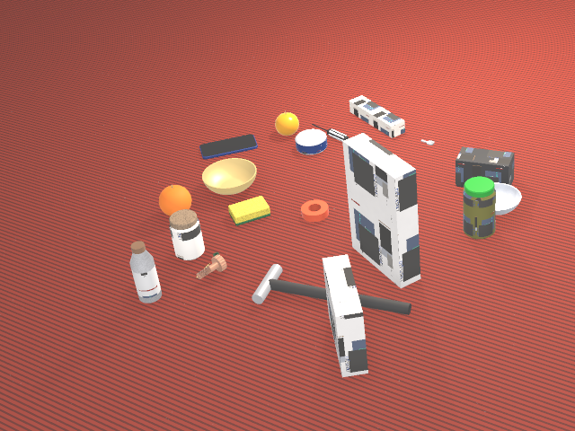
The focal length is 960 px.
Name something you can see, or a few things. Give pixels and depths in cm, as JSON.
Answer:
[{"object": "bottle", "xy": [145, 274], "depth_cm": 208.5}, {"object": "bowl", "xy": [229, 176], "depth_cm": 251.0}]

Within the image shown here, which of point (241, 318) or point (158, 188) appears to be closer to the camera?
point (241, 318)

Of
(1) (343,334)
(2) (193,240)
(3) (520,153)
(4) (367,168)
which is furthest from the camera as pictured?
(3) (520,153)

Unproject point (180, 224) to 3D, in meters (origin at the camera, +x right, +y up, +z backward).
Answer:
(-0.245, -0.019, -2.184)

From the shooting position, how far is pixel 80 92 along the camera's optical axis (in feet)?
9.942

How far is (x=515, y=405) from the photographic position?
1.767 m

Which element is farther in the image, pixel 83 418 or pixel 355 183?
pixel 355 183

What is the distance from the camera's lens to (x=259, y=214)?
2339mm

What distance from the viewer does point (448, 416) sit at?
176.4 centimetres

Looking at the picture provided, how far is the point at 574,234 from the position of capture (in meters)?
2.158

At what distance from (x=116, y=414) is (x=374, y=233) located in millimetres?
666

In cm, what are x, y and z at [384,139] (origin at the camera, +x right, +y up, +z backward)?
(26.1, 20.5, -258.6)

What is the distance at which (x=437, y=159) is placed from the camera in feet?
8.123

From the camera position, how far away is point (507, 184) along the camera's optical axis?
2.288m

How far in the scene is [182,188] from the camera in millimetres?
2375

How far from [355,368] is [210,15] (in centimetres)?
188.9

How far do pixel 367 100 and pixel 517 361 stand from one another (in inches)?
41.71

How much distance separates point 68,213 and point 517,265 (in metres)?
1.138
